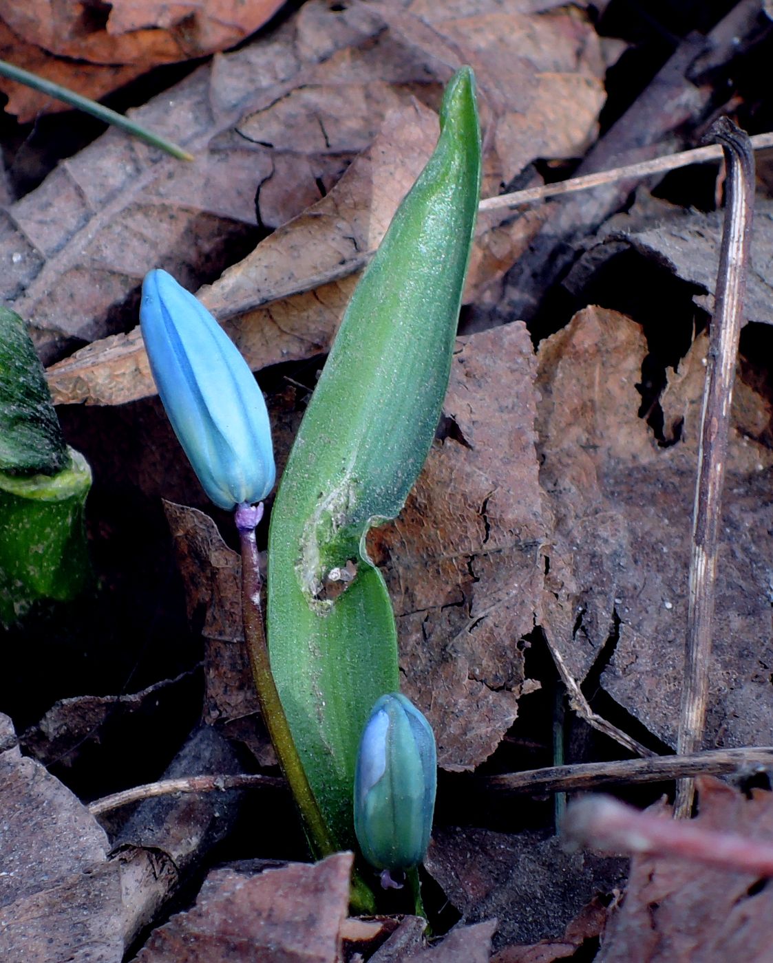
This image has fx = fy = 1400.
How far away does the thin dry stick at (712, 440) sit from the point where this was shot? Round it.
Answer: 9 cm
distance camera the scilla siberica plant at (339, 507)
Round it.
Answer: 9 cm
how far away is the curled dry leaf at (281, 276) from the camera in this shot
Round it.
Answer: 11 cm
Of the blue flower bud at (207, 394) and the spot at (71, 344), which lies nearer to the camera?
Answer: The blue flower bud at (207, 394)
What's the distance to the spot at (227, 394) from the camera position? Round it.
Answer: 8 cm
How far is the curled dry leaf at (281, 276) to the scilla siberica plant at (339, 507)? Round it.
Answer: 3 cm
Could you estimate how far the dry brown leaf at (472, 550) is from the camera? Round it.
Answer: 10 cm
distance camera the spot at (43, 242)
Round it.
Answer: 11 cm
